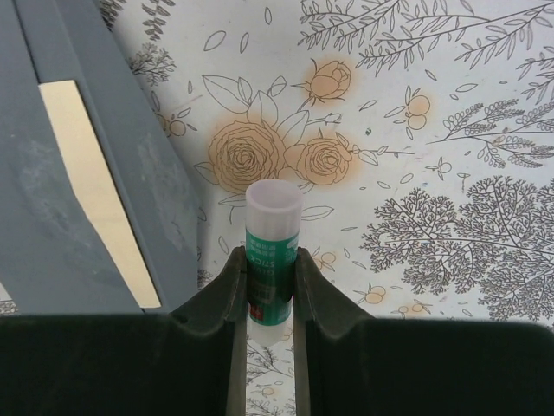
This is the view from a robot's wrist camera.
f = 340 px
* **camera-to-glue stick located at (273, 260) distance:** 12 centimetres
* **3D distance between pixel (173, 73) and the glue stick located at (273, 260):** 10 centimetres
* **sensor-to-pixel (143, 141) distance:** 18 centimetres
